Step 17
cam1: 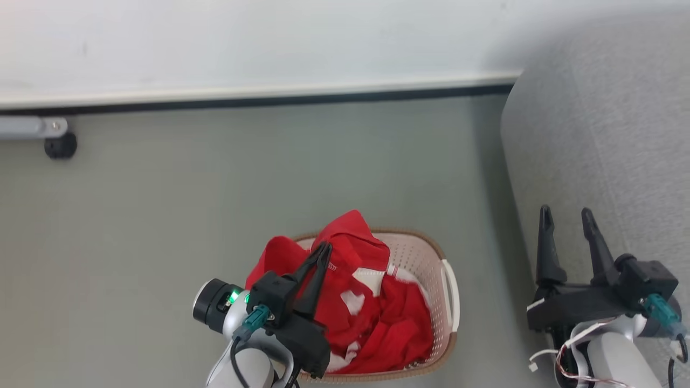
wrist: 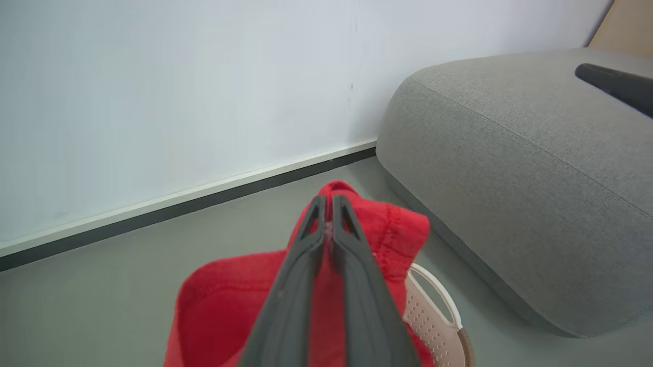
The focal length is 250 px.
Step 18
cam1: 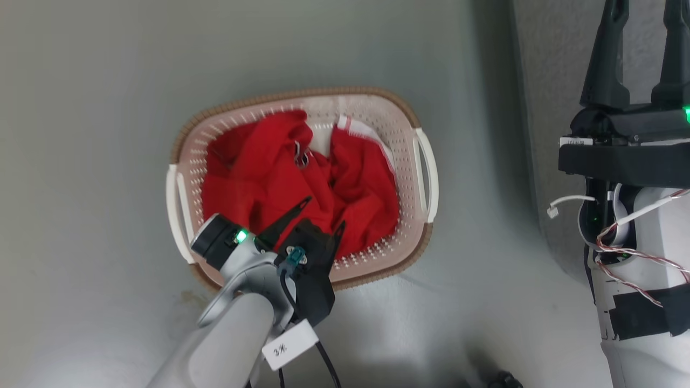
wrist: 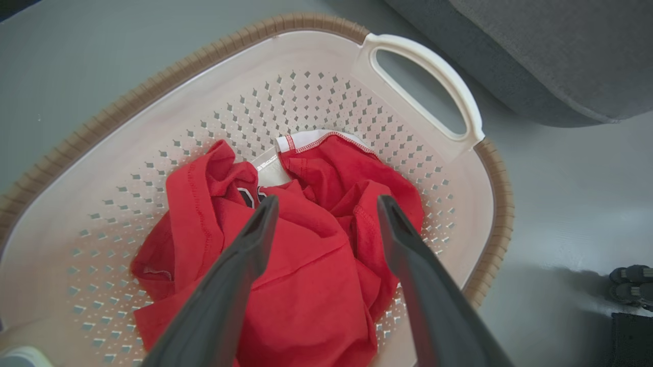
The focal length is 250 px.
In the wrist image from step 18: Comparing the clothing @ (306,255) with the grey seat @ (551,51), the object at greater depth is the grey seat.
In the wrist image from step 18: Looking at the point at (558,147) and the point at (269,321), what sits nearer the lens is the point at (269,321).
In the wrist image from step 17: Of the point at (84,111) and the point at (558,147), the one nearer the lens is the point at (558,147).
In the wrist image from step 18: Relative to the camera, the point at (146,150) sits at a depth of 17 cm.
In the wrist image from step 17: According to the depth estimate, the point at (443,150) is 46 cm from the camera.
